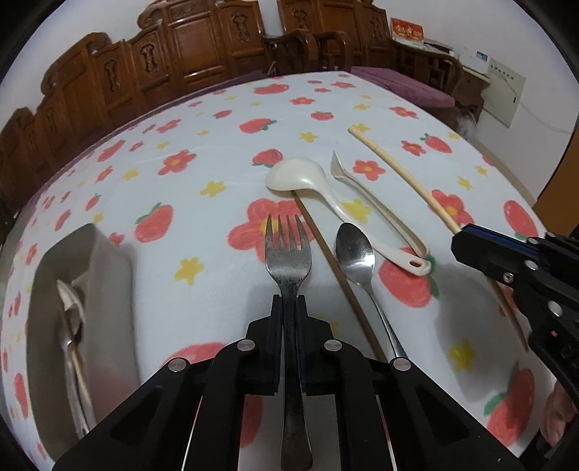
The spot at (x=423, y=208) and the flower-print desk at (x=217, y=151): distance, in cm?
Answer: 24.7
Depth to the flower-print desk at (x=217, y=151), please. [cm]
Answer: 25.7
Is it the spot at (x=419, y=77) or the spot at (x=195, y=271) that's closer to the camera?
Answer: spot at (x=195, y=271)
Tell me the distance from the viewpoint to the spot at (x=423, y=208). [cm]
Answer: 18.3
